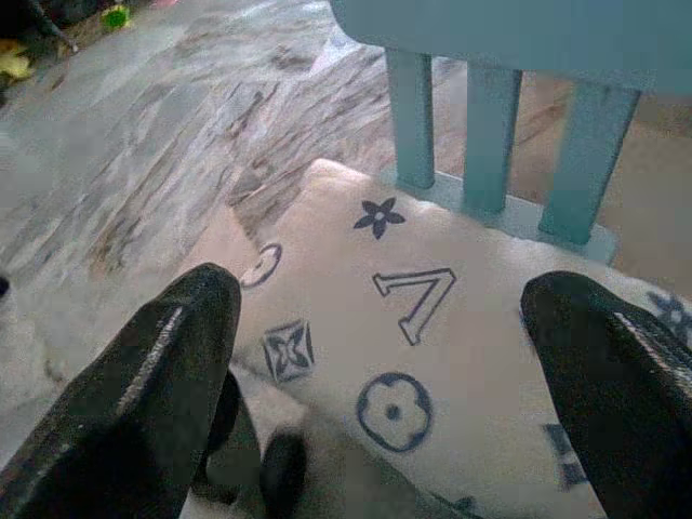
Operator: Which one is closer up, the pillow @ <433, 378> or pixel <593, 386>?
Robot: Pixel <593, 386>.
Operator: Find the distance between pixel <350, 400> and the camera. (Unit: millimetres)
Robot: 342 millimetres.
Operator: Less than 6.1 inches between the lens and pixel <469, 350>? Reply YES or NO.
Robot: NO.
